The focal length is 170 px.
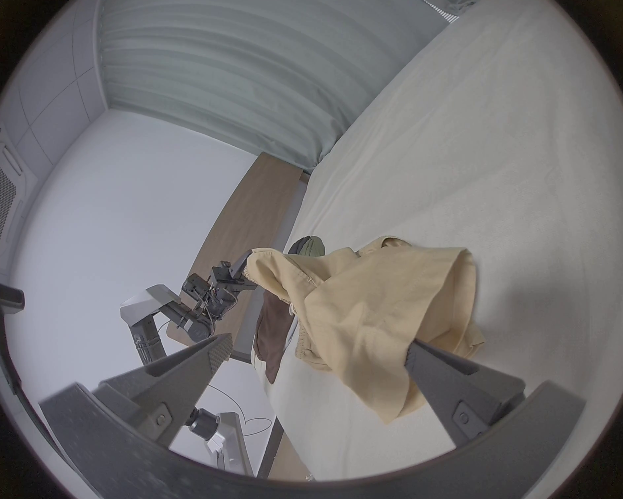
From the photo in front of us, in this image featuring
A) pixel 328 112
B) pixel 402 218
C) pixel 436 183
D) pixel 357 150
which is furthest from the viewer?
pixel 328 112

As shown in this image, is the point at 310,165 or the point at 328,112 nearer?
the point at 328,112

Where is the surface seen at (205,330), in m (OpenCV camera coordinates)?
(-0.256, 0.195, 0.348)

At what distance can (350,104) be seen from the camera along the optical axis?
33.67 inches

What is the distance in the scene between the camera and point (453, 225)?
0.590ft

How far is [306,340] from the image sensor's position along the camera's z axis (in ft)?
1.196

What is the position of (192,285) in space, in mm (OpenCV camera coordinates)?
(-286, 86, 357)

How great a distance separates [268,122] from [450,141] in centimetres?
127.3

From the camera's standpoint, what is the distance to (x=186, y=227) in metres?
0.973

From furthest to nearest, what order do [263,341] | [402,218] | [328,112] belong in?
[328,112], [263,341], [402,218]

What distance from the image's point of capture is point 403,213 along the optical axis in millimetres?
275

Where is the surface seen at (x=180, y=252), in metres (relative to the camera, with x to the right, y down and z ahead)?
(-0.822, 0.019, 0.913)

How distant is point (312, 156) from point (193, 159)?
97.0 cm

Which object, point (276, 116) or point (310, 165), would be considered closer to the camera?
point (276, 116)

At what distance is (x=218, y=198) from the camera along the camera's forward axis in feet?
3.666

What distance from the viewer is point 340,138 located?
104.2 cm

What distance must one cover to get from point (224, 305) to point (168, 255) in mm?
854

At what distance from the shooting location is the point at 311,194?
104.5cm

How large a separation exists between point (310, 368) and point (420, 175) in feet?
1.468

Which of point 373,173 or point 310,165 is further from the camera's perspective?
point 310,165

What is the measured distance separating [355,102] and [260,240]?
3.477 feet

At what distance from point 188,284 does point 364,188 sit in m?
0.518

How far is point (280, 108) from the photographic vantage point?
963 mm
